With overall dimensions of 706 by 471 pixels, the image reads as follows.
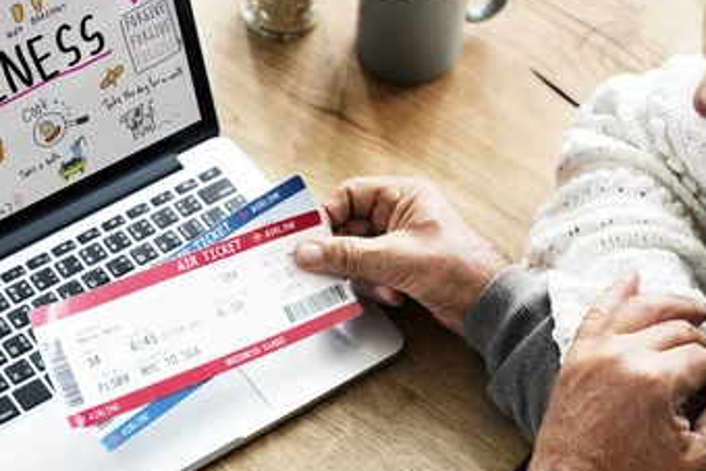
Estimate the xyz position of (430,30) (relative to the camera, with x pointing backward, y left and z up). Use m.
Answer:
(-1.17, -0.07, 0.18)

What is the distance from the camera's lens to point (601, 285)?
1.03 m

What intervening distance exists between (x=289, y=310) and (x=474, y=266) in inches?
6.1

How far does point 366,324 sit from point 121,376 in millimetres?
211

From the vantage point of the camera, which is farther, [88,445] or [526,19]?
[526,19]

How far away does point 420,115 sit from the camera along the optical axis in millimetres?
1201

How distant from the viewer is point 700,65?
1107mm

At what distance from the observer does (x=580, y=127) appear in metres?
1.15

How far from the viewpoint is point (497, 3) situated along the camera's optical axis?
1.24 m

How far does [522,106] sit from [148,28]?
37 centimetres

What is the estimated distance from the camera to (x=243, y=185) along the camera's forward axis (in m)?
1.12

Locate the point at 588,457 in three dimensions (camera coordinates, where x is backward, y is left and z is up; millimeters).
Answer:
(-939, -172, -163)

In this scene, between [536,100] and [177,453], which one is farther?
[536,100]

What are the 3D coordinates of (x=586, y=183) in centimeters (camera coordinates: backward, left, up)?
(-109, -19, 4)

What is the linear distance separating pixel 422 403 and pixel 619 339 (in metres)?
0.16

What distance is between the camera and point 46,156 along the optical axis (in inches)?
40.8

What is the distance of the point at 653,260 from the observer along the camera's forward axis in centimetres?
105

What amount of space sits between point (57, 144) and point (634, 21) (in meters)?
0.59

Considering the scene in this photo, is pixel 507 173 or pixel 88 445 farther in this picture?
pixel 507 173

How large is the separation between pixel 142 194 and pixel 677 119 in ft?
1.50

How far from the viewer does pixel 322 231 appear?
106 cm
